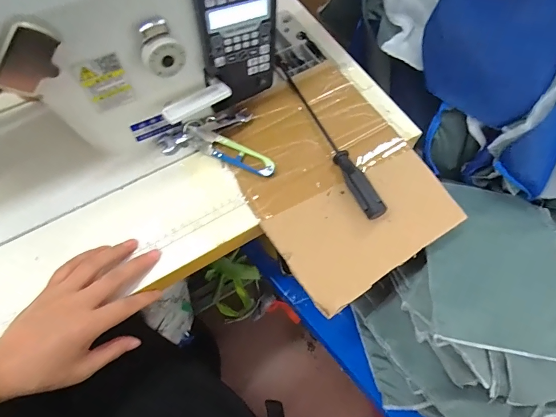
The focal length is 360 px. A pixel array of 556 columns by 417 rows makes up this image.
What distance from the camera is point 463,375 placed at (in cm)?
42.9

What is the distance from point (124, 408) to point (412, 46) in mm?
636

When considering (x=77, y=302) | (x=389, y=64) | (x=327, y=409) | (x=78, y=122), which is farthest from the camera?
(x=327, y=409)

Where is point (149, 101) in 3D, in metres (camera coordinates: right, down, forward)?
(-0.137, -0.114, 0.383)

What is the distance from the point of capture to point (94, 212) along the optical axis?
0.41m

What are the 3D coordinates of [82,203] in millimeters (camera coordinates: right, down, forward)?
(-221, -6, 406)

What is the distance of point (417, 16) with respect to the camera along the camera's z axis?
0.48 meters

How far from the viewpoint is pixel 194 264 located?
0.39 m

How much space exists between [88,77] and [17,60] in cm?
5.6

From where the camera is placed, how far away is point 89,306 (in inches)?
13.15

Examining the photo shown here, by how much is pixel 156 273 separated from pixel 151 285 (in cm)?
1.5

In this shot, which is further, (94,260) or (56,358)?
(94,260)

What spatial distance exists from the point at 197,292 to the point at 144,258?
2.178 ft

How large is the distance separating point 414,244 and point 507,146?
0.763ft

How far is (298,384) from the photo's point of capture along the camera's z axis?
95.9 centimetres

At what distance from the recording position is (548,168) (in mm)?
498

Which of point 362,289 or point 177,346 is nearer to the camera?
point 362,289

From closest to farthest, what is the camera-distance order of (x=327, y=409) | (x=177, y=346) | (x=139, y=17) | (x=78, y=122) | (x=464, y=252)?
1. (x=139, y=17)
2. (x=78, y=122)
3. (x=464, y=252)
4. (x=177, y=346)
5. (x=327, y=409)

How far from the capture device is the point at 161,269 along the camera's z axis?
38.7cm

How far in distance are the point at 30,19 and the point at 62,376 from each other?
293 mm

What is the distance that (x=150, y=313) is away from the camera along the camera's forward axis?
519mm

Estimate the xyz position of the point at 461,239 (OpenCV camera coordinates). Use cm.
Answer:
(24.2, 4.1, 46.9)

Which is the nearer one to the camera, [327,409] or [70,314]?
[70,314]
